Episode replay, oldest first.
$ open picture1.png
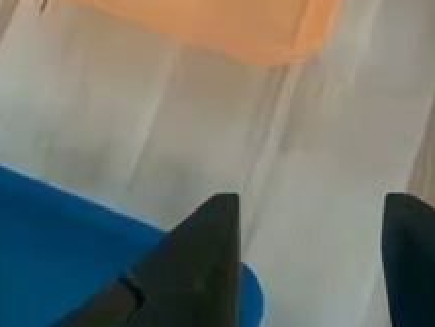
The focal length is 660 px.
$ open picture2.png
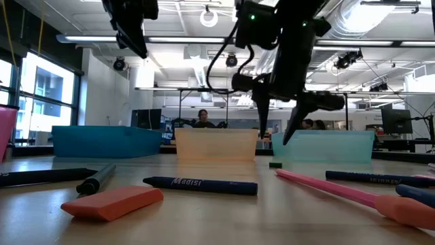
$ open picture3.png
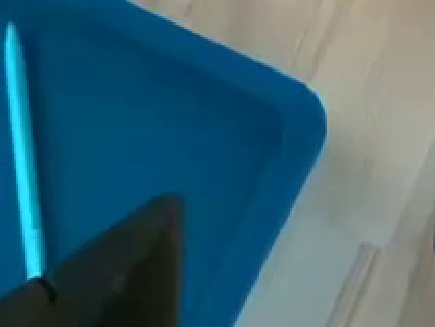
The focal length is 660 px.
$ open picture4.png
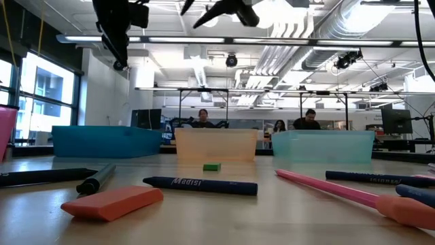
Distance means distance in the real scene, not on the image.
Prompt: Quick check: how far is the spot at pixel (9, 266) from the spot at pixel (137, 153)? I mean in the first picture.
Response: 8.2 centimeters.

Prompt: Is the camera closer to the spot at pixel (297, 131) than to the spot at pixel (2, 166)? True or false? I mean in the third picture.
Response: True.

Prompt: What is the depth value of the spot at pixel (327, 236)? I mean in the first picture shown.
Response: 33.9 centimeters.

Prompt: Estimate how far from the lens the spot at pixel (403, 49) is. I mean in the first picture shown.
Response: 34.8 centimeters.

